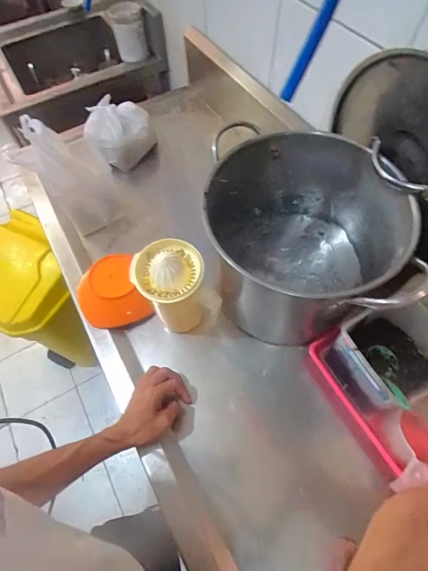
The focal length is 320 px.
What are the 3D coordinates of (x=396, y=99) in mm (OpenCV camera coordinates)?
(263, -267, 466)

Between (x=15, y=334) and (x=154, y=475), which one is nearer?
(x=154, y=475)

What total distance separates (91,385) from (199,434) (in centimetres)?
101.4

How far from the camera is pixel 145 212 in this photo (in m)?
0.820

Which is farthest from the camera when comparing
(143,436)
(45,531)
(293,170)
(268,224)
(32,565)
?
(268,224)

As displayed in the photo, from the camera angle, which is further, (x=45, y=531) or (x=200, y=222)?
(x=200, y=222)

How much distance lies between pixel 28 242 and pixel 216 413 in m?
0.951

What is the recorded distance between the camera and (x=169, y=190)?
89.2 cm

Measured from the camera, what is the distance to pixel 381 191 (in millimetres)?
549

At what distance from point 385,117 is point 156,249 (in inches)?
16.32

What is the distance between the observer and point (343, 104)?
1.779 feet

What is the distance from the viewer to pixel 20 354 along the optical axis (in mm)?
1502

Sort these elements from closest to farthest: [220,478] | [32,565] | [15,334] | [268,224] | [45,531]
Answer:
[32,565] → [45,531] → [220,478] → [268,224] → [15,334]

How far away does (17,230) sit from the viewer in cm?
116.0

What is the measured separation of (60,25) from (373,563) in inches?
78.84

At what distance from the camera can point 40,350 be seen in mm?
1510

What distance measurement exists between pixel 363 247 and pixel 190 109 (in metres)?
0.705

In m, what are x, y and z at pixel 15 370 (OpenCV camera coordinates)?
(-0.917, 0.391, 1.492)

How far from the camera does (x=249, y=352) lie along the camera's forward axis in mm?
641

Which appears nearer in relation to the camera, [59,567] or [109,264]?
[59,567]

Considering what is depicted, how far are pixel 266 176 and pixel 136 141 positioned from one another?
0.424 m

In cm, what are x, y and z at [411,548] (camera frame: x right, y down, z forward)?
(14.5, 19.3, 23.8)

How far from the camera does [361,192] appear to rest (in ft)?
1.918
